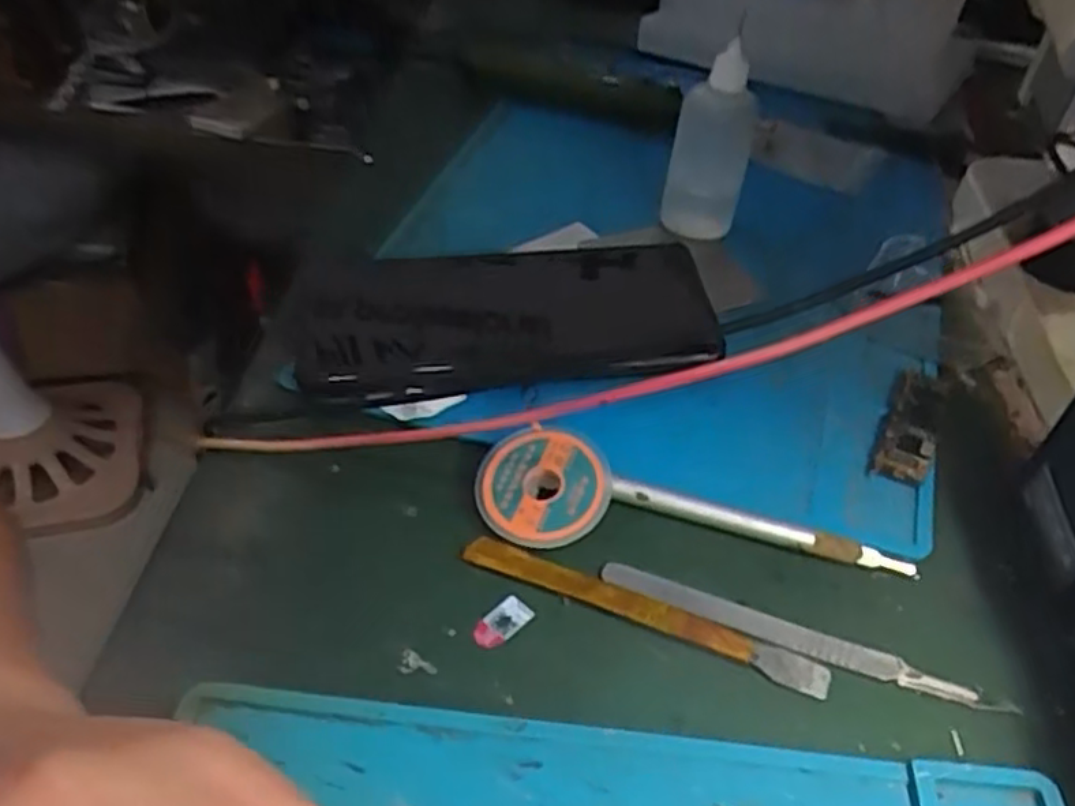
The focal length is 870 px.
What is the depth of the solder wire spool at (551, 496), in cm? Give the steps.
Edge pixels: (473, 488), (612, 488)
Real size across the view ≈ 4.8 cm
Size in the image = 612 − 473 = 139 px
Depth = focal length × real size ÷ size in the image = 870 × 4.8 ÷ 139 = 30.0 cm
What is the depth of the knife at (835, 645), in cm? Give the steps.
Edge pixels: (599, 571), (1018, 714)
Real size across the view ≈ 13.8 cm
Size in the image = √((1018 − 599)² + (714 − 571)²) = 443 px
Depth = focal length × real size ÷ size in the image = 870 × 13.8 ÷ 443 = 27.1 cm
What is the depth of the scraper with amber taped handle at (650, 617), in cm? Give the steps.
Edge pixels: (469, 546), (828, 687)
Real size across the view ≈ 12.2 cm
Size in the image = √((828 − 469)² + (687 − 546)²) = 386 px
Depth = focal length × real size ÷ size in the image = 870 × 12.2 ÷ 386 = 27.5 cm
